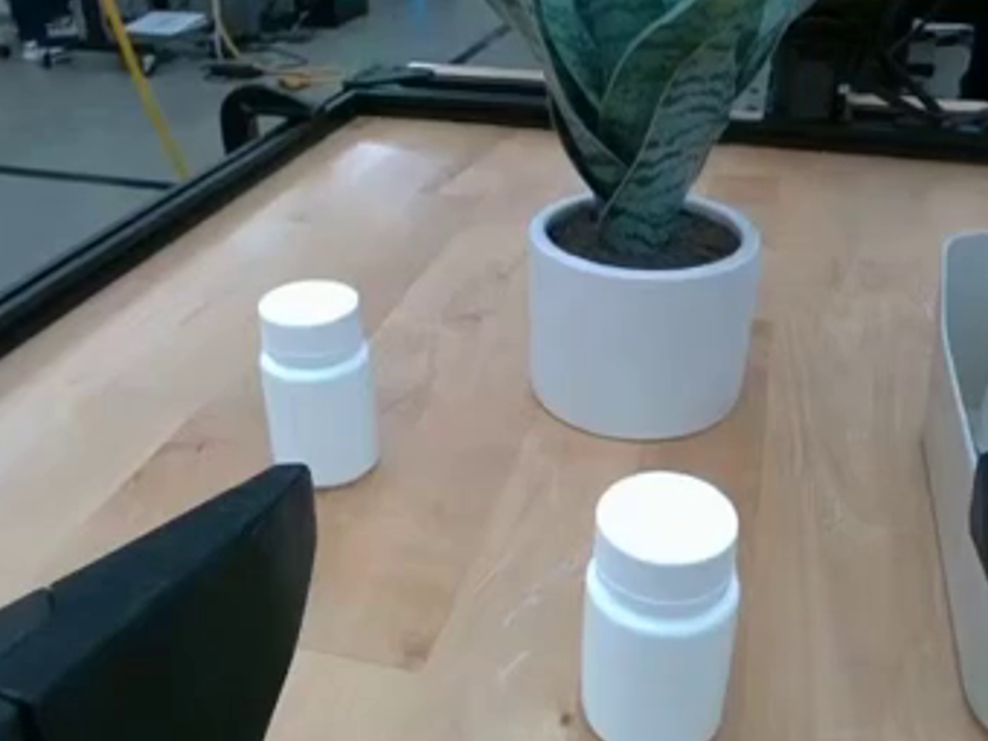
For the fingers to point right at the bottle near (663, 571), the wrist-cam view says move down.
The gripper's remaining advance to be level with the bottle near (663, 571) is 96 mm.
